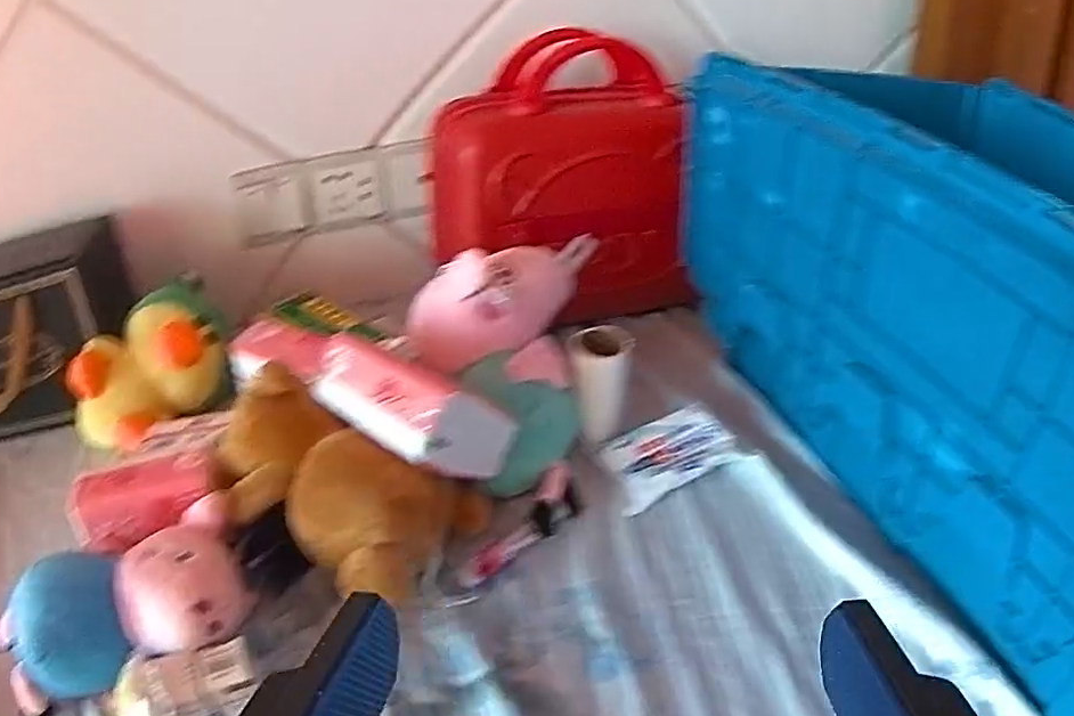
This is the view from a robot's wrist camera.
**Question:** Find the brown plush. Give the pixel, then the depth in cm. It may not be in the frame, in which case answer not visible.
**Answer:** (367, 495), 40.2 cm

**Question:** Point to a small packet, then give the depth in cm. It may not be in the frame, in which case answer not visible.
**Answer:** (675, 449), 54.6 cm

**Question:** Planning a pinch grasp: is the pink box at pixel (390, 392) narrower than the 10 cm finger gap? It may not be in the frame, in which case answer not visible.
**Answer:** yes

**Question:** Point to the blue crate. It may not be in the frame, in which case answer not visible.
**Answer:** (1006, 381)

